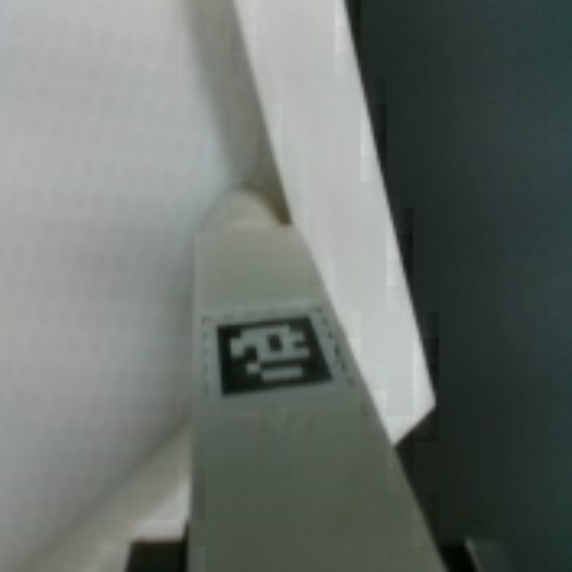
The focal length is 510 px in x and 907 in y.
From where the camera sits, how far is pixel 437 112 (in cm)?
18.2

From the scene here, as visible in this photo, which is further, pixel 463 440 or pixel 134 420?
pixel 463 440

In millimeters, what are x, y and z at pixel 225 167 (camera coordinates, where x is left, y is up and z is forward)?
(20, 23, 174)

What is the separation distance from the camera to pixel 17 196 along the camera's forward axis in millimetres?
166

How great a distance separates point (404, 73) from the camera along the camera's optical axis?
7.03 inches

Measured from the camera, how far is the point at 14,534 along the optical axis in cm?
18.4

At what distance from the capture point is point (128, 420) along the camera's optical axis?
0.602 feet

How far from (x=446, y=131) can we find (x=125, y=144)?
111mm

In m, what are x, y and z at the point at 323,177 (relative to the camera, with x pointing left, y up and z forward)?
(-0.011, 0.018, 0.154)

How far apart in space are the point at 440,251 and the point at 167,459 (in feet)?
0.352

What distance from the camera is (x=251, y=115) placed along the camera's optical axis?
0.565ft

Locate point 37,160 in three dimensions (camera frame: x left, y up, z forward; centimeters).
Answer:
(8.1, 2.3, 16.5)

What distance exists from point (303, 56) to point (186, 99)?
0.142 feet

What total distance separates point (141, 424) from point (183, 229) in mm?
44

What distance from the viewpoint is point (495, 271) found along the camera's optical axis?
0.196 meters

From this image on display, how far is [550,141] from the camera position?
19.0 centimetres

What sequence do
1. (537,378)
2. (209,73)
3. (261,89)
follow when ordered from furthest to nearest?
1. (537,378)
2. (209,73)
3. (261,89)

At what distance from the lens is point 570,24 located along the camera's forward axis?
0.604 feet

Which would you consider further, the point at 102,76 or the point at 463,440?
the point at 463,440

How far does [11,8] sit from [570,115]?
0.622ft

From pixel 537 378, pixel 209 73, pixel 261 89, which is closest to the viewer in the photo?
pixel 261 89

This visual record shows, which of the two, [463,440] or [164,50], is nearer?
[164,50]

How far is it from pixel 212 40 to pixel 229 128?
1.7cm
